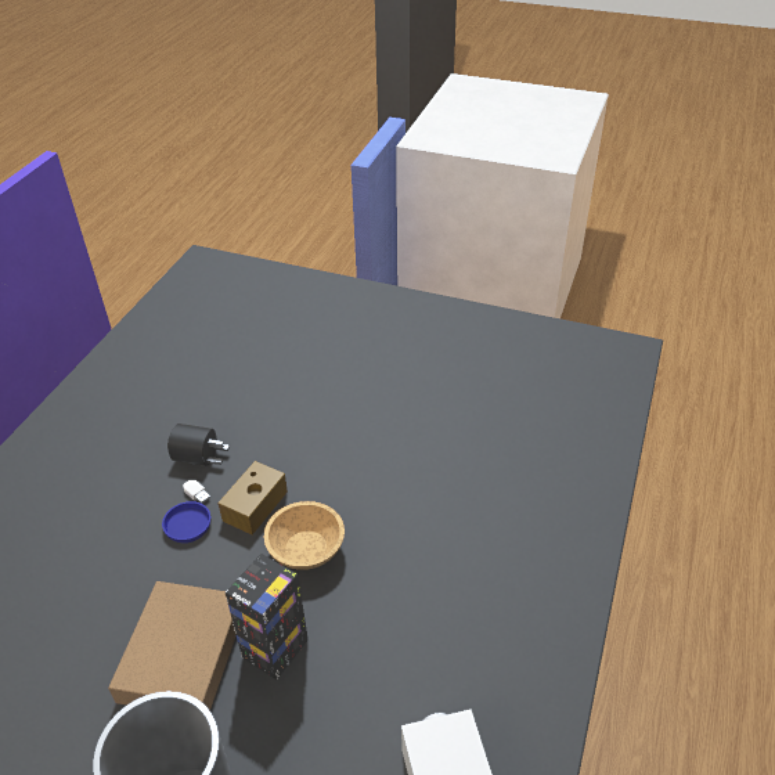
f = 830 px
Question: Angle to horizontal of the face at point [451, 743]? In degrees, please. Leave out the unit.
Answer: 0

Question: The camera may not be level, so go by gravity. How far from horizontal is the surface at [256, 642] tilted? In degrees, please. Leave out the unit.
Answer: 90

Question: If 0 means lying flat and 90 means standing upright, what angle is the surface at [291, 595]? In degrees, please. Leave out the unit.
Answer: 90

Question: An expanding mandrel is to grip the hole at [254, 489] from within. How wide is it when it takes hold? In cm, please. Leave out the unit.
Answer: 1.7

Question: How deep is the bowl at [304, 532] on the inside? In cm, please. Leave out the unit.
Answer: 2.6

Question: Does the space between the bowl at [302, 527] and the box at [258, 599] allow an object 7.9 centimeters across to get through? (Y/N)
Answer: N.

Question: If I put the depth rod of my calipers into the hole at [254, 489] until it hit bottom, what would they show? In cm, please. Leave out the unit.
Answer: 0.9

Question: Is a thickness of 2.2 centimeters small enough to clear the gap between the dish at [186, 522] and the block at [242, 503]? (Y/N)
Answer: N.

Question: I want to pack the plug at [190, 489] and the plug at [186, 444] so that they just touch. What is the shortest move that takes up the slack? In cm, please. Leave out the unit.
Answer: 2.3

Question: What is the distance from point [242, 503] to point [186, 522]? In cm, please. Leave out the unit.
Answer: 7.3

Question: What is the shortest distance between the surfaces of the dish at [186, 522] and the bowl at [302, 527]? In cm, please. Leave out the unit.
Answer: 7.3

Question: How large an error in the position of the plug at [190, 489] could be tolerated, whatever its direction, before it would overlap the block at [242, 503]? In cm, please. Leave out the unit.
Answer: 3.0

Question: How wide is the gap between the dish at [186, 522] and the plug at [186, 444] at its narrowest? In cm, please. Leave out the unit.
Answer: 5.4

